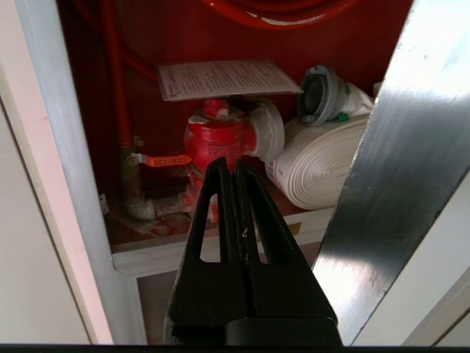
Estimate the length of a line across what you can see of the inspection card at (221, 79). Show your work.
Physical size ≈ 20.4 cm
Endpoints: (158, 83), (288, 75)
Size in pixels = √((288 - 158)² + (83 - 75)²) = 130 px
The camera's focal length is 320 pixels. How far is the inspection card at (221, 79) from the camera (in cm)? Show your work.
Distance = focal length × physical size / size in pixels = 320 × 20.4 / 130 = 50.2 cm
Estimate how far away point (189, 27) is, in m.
0.531
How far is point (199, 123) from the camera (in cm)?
52.8
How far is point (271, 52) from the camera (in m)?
0.591
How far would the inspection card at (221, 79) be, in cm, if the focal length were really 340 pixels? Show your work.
Distance = focal length × physical size / size in pixels = 340 × 20.4 / 130 = 53.4 cm
